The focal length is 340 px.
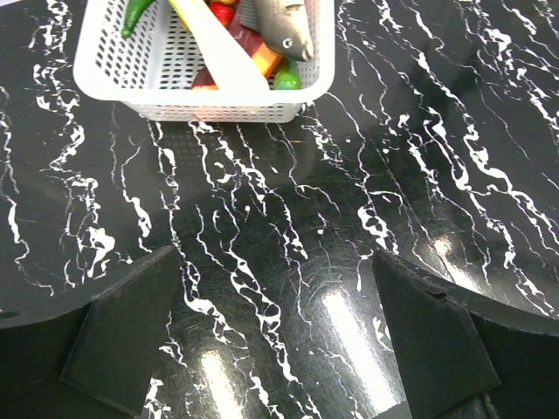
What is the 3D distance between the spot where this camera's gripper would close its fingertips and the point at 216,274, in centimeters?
24.9

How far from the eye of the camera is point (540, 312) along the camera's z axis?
1.218ft

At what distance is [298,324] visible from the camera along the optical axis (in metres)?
0.37

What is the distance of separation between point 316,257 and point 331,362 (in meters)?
0.11

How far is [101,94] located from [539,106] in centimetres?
54.0

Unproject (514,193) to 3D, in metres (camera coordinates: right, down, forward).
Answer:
(0.288, -0.024, 0.414)

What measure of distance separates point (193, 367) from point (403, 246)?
0.27 metres

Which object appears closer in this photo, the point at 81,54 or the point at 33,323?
the point at 33,323

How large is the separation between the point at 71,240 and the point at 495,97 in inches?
22.50

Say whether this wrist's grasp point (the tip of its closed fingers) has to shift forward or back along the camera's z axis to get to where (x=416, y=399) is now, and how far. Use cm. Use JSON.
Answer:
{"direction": "back", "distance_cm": 4.5}

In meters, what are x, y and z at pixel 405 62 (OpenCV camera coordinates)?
(0.175, -0.210, 0.473)

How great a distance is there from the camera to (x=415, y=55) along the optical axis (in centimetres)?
47.7

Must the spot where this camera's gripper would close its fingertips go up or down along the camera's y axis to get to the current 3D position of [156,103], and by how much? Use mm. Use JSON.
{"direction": "up", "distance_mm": 129}

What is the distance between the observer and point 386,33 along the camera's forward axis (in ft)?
1.60

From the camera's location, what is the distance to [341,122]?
1.454 feet

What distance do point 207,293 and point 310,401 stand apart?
15.5 cm

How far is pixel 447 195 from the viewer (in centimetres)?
41.3

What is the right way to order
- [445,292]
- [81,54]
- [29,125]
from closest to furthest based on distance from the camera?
[445,292] → [81,54] → [29,125]

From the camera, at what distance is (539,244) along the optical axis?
1.295ft

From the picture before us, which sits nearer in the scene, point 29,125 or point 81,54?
point 81,54

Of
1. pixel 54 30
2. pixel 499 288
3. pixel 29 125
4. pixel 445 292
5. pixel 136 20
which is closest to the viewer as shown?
pixel 445 292

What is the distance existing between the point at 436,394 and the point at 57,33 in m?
0.62

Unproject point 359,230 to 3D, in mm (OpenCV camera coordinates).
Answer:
(92, 21, 399)

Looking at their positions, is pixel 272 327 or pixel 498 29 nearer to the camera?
pixel 272 327

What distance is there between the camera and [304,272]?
1.260 feet

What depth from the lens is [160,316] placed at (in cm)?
12.8

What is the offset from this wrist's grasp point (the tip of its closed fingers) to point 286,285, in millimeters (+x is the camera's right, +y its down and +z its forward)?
(9, 61, 231)
